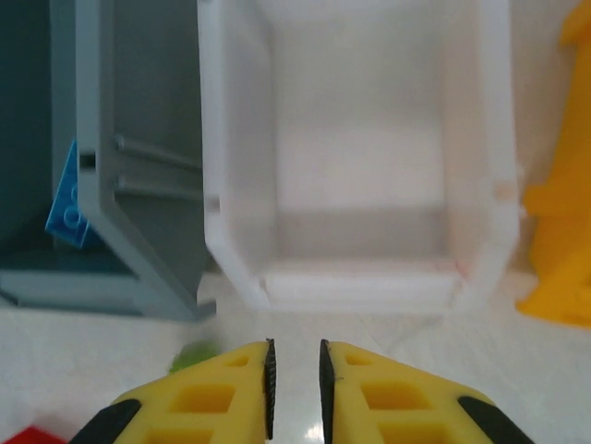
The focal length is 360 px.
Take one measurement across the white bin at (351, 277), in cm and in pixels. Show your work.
True size ≈ 11.8 cm
Edge pixels: (203, 156), (514, 156)
Apparent size = 514 - 203 = 311 px
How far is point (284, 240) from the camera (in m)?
0.226
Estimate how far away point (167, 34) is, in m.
0.163
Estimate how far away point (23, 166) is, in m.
0.243
